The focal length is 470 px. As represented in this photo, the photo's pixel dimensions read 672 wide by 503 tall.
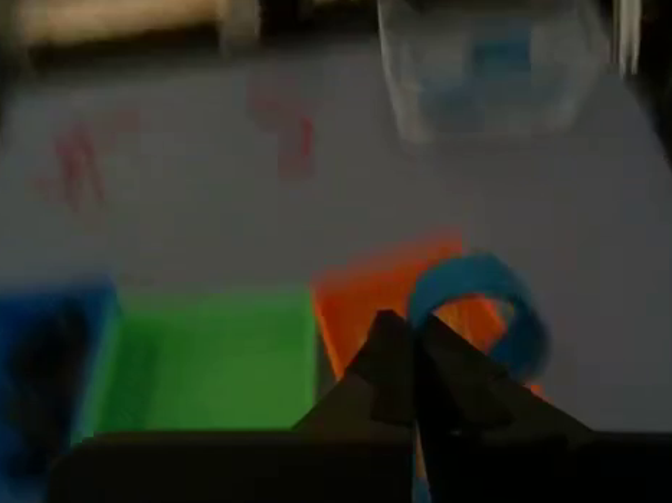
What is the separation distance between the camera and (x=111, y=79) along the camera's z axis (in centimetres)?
58.2

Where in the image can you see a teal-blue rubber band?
(479, 305)

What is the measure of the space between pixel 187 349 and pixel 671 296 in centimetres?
37.9

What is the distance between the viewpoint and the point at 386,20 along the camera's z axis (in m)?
0.44

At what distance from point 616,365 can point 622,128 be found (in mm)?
233

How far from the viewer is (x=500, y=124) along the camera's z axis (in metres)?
0.45

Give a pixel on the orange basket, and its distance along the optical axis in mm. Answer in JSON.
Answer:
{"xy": [384, 288], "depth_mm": 337}

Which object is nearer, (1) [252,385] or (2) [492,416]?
(2) [492,416]

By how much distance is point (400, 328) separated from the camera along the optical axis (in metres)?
0.10

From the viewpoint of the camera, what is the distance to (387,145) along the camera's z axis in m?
0.46

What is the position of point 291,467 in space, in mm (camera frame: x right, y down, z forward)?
(-3, 17, 36)

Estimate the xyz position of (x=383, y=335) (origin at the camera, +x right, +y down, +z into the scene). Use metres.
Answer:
(0.009, 0.017, 0.092)

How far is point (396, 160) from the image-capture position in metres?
0.45

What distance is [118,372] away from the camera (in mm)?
341

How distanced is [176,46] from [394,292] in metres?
0.45

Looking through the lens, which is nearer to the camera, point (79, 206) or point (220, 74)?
point (79, 206)

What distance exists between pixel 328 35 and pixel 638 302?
43.9 centimetres

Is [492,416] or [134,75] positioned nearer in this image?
[492,416]

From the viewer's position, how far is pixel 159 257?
0.44 metres
